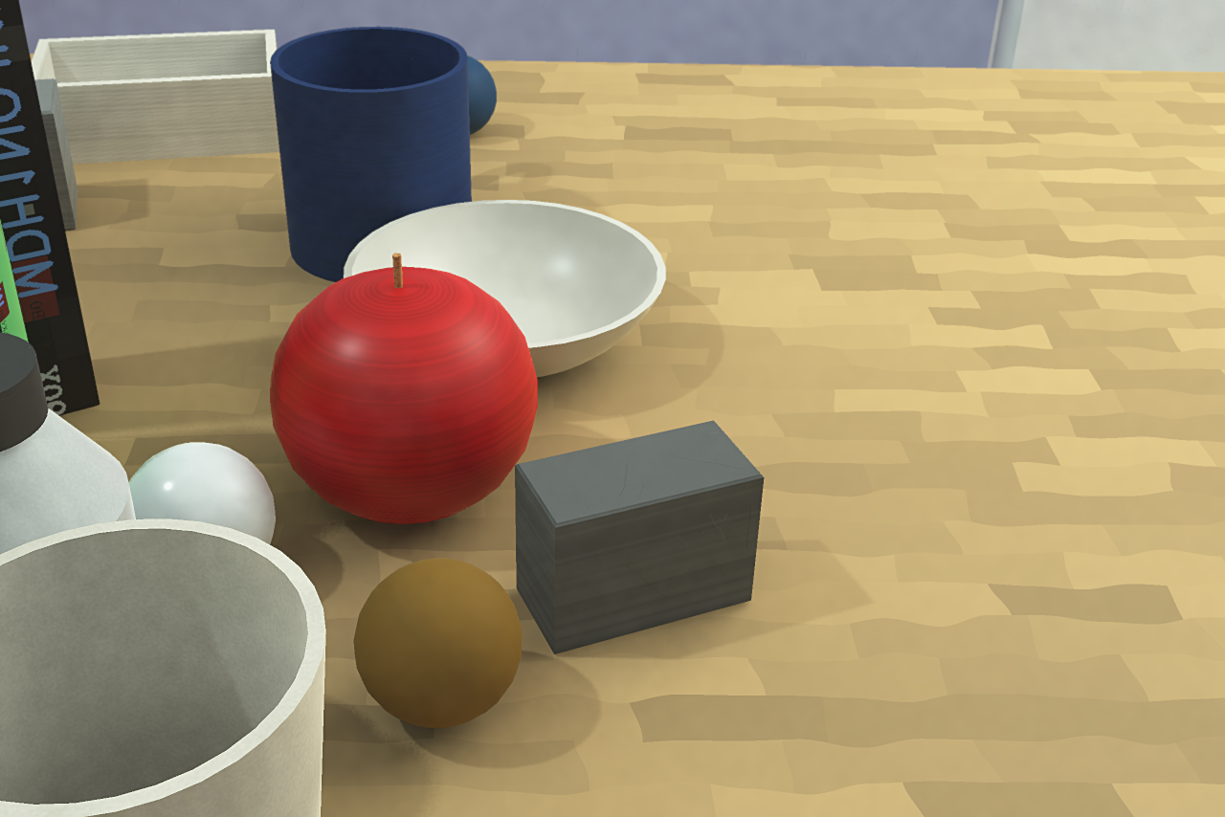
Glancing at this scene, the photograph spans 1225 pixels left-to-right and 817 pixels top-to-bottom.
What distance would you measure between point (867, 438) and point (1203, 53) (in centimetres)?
140.3

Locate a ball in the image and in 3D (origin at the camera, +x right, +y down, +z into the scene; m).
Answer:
(437, 643), at (-0.042, 0.057, 0.343)

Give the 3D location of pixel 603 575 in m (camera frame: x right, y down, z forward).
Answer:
(-0.002, 0.045, 0.383)

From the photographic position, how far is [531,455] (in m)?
0.47

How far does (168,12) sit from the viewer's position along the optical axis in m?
3.20

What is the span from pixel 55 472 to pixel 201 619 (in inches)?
2.05

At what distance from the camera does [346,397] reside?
39.5 cm

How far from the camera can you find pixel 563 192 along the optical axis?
0.65 meters

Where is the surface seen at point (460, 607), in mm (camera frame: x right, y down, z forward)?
(-37, 49, 347)

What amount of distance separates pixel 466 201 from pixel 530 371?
17.4cm

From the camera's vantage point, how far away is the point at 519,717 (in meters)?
0.37

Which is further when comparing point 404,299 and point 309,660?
point 404,299

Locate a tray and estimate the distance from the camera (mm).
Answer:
(164, 103), 655 mm

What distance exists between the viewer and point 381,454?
39.7cm

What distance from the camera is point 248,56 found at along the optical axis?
0.71 metres

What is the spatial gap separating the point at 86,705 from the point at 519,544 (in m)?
0.15

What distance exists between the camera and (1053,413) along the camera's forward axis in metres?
0.50

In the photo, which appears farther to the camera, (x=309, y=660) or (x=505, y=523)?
(x=505, y=523)

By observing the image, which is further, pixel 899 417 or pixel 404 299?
pixel 899 417
